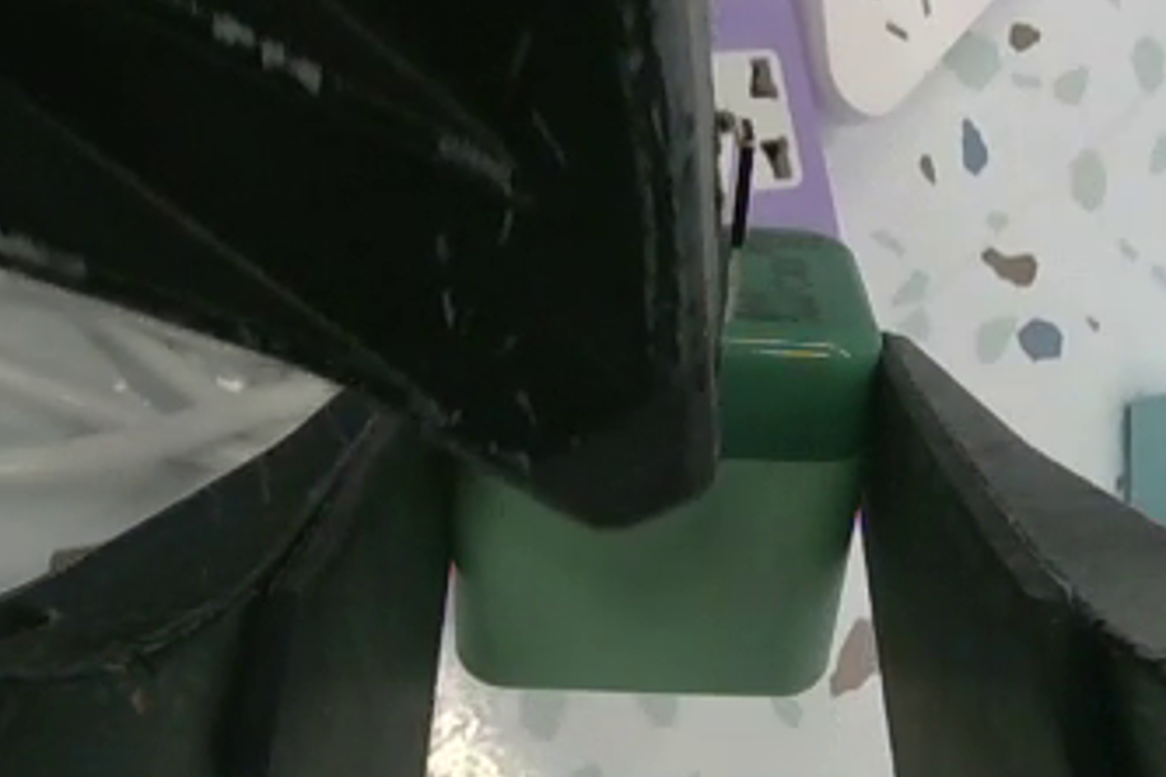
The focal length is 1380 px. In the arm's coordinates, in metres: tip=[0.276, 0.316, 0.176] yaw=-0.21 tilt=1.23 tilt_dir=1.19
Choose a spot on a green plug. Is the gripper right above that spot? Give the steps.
Green plug: pixel (709, 600)
Where the gripper would land: (659, 368)
Error right in the image ≈ 0.003 m
Error up in the image ≈ -0.025 m
Image right, in the arm's axes = (cos(yaw), sin(yaw)) = (cos(-0.21), sin(-0.21)) = (0.978, -0.208)
Image up, in the arm's axes = (-sin(yaw), cos(yaw)) = (0.208, 0.978)
Move = error right × image right + error up × image up = 0.003 × (0.978, -0.208) + (-0.025) × (0.208, 0.978) = (-0.002, -0.025) m
New position = tip + move = (0.276, 0.316) + (-0.002, -0.025) = (0.274, 0.291) m
Distance to move = √((-0.002)² + (-0.025)²) = 0.025 m
Lined up (within 0.02 m)? 0.025 ≥ 0.02, so no
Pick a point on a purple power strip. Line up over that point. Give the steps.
Purple power strip: pixel (758, 22)
Where the gripper would land: (659, 368)
Error right in the image ≈ 0.086 m
Error up in the image ≈ 0.112 m
Image right, in the arm's axes = (cos(yaw), sin(yaw)) = (cos(-0.21), sin(-0.21)) = (0.978, -0.208)
Image up, in the arm's axes = (-sin(yaw), cos(yaw)) = (0.208, 0.978)
Move = error right × image right + error up × image up = 0.086 × (0.978, -0.208) + 0.112 × (0.208, 0.978) = (0.107, 0.092) m
New position = tip + move = (0.276, 0.316) + (0.107, 0.092) = (0.383, 0.408) m
Distance to move = √(0.107² + 0.092²) = 0.141 m
Lined up to begin with (within 0.02 m)? 0.141 ≥ 0.02, so no
